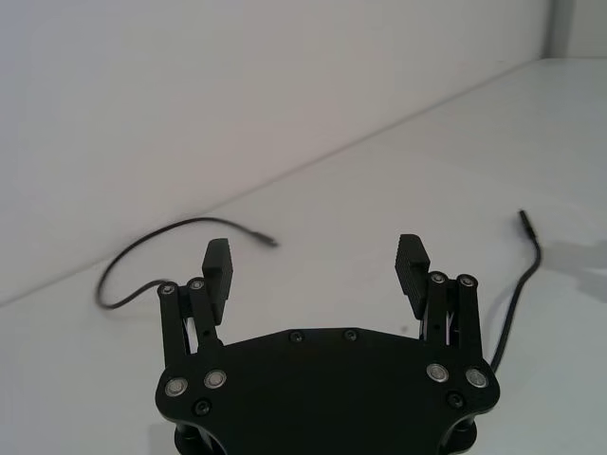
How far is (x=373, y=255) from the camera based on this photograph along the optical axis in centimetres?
38.2

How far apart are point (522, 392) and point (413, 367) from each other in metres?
0.174

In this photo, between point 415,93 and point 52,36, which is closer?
point 52,36

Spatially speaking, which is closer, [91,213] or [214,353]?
[214,353]

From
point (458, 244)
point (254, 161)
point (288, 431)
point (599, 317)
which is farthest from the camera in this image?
point (254, 161)

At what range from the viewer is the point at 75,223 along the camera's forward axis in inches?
16.01

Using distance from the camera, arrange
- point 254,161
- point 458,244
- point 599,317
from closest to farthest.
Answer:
point 599,317
point 458,244
point 254,161

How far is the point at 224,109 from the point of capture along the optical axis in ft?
1.510

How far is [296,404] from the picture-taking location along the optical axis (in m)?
0.098

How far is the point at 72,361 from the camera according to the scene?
345 millimetres

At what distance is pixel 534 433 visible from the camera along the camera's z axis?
0.690 ft

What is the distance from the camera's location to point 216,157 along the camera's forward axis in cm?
47.9

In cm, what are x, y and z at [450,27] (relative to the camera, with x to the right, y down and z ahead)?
(25.3, -34.5, 63.0)

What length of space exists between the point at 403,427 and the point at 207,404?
0.167 ft

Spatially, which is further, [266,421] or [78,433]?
[78,433]

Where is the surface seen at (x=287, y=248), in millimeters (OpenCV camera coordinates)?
(-17, 22, 420)

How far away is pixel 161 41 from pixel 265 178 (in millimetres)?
215

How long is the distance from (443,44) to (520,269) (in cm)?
48.5

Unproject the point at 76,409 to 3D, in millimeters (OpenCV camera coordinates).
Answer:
(-188, 150, 307)

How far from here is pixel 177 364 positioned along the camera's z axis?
10.8cm

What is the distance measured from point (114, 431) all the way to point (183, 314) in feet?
0.716

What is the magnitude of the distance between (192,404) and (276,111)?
18.04 inches

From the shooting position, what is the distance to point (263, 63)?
18.40 inches
